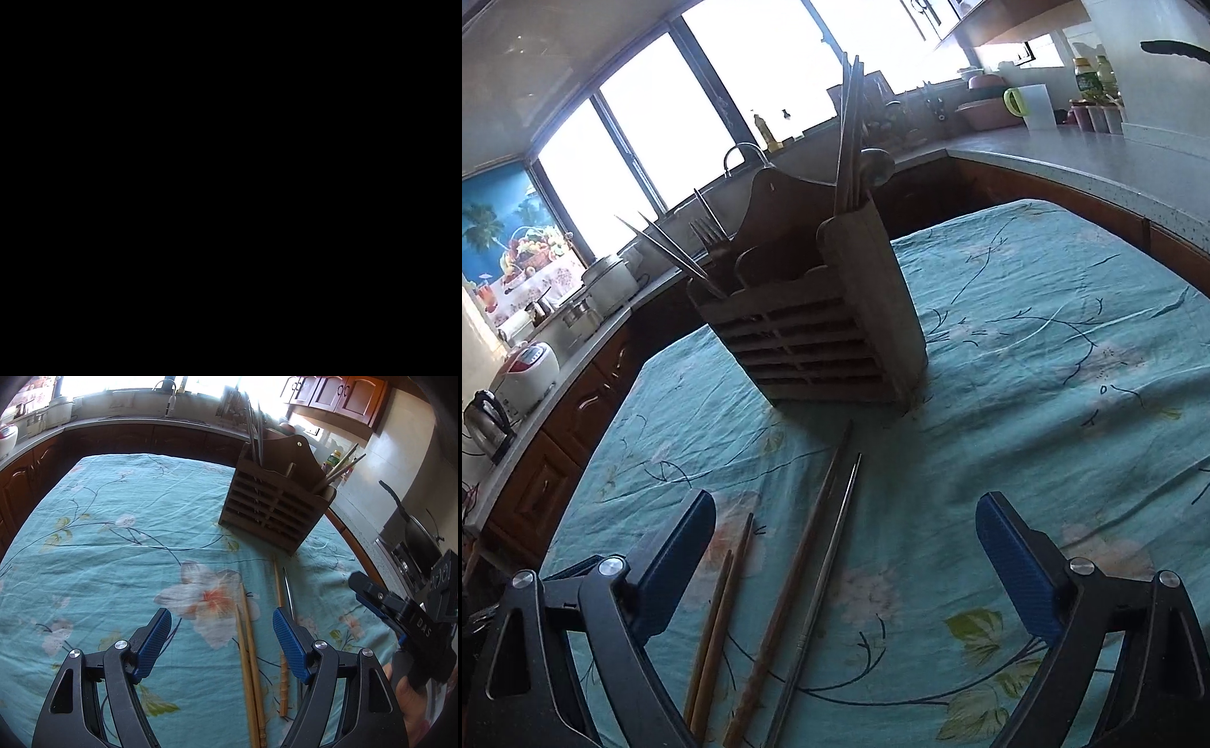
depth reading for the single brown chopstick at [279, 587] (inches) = 9
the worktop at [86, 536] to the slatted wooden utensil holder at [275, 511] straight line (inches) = 11
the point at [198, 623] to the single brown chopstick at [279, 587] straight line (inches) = 5
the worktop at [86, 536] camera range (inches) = 7
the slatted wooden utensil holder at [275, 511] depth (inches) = 10
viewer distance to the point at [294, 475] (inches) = 10
